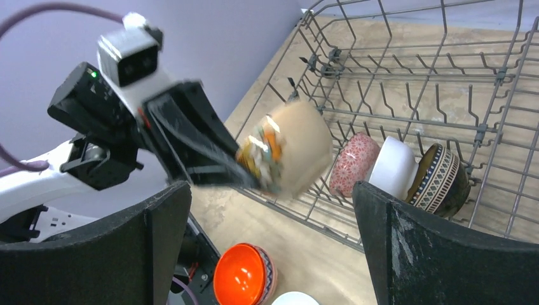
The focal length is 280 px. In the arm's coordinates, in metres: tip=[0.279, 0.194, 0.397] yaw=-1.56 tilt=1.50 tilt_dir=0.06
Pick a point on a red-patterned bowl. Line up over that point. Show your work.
Red-patterned bowl: pixel (356, 159)
Going straight down, the gripper lands at: (416, 283)
Offset right in the image ≈ -0.016 m
Offset up in the image ≈ 0.152 m
Image right, in the arm's axes = (cos(yaw), sin(yaw)) = (cos(-1.56), sin(-1.56)) = (0.011, -1.000)
Image up, in the arm's axes = (-sin(yaw), cos(yaw)) = (1.000, 0.011)
Move = offset right × image right + offset up × image up = -0.016 × (0.011, -1.000) + 0.152 × (1.000, 0.011) = (0.152, 0.018) m
Target = tip + move = (0.279, 0.194) + (0.152, 0.018) = (0.431, 0.212) m
Length of the move = √(0.152² + 0.018²) = 0.153 m
Lined up to begin with (within 0.02 m)? 0.153 ≥ 0.02, so no
